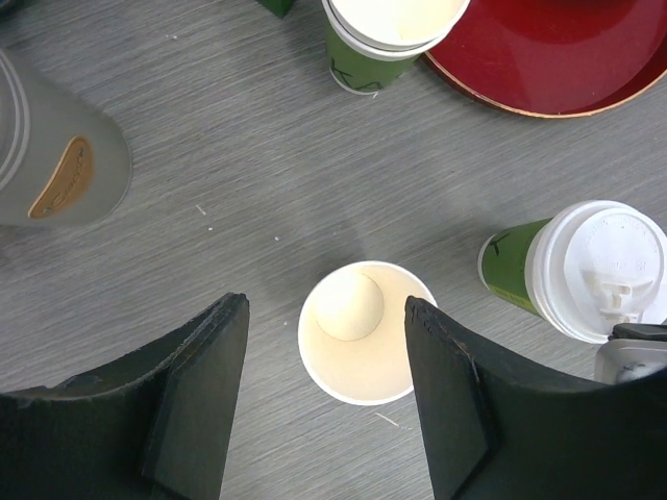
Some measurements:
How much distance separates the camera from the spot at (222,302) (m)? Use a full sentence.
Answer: Along the camera's viewing axis, the spot at (222,302) is 0.133 meters out.
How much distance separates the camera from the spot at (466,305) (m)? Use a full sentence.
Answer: Along the camera's viewing axis, the spot at (466,305) is 0.367 meters out.
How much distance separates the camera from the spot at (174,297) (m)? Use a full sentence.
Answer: Along the camera's viewing axis, the spot at (174,297) is 0.341 meters out.
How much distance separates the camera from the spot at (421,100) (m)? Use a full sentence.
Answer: Along the camera's viewing axis, the spot at (421,100) is 0.358 meters out.
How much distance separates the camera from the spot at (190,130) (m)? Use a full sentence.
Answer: Along the camera's viewing axis, the spot at (190,130) is 0.339 meters out.
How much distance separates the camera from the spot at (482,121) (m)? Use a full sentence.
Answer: Along the camera's viewing axis, the spot at (482,121) is 0.363 meters out.
